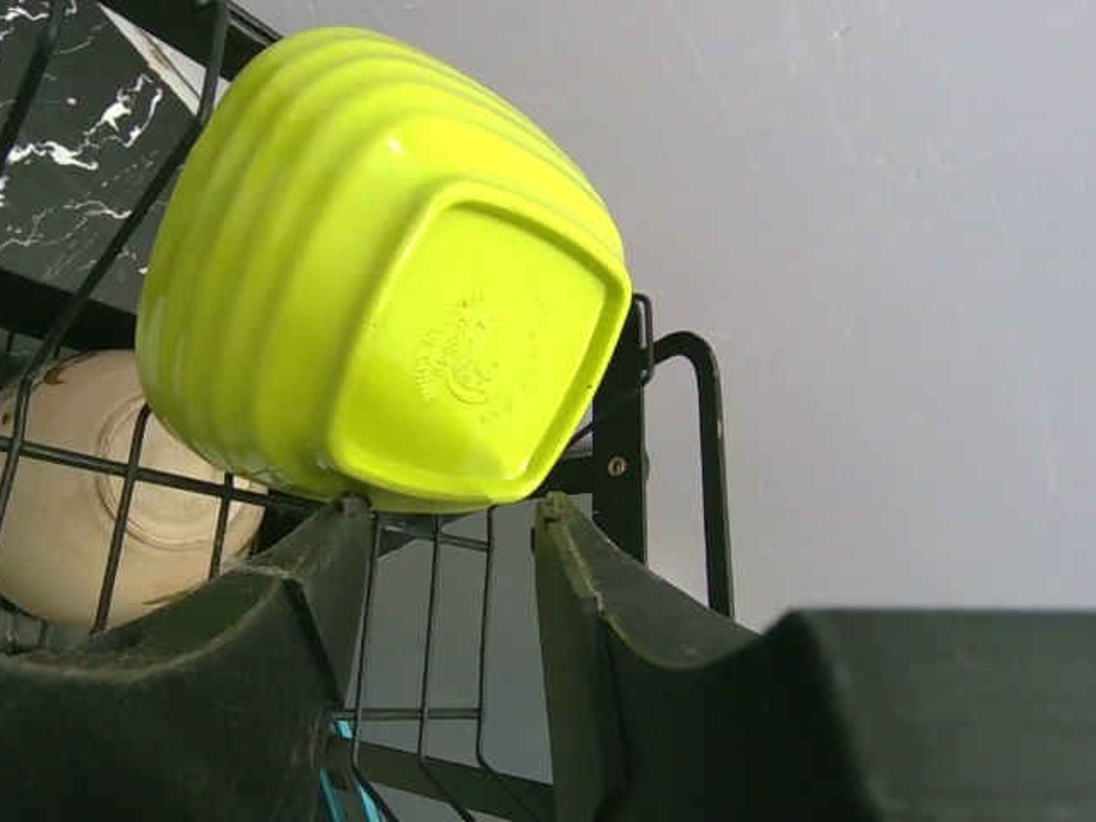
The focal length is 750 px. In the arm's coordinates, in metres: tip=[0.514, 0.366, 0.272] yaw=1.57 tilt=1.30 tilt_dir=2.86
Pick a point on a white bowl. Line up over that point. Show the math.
White bowl: pixel (53, 543)
Going straight down, the gripper lands at: (446, 506)
Offset right in the image ≈ -0.022 m
Offset up in the image ≈ 0.009 m (measured in the arm's xy plane; from this camera angle, the point appears below the landing spot)
Image right, in the arm's axes = (cos(yaw), sin(yaw)) = (cos(1.57), sin(1.57)) = (0.001, 1.000)
Image up, in the arm's axes = (-sin(yaw), cos(yaw)) = (-1.000, 0.001)
Move = offset right × image right + offset up × image up = -0.022 × (0.001, 1.000) + 0.009 × (-1.000, 0.001) = (-0.009, -0.022) m
Goal = tip + move = (0.514, 0.366) + (-0.009, -0.022) = (0.505, 0.344) m
Length of the move = √((-0.009)² + (-0.022)²) = 0.024 m
Lined up to begin with (within 0.02 m)? 0.024 ≥ 0.02, so no
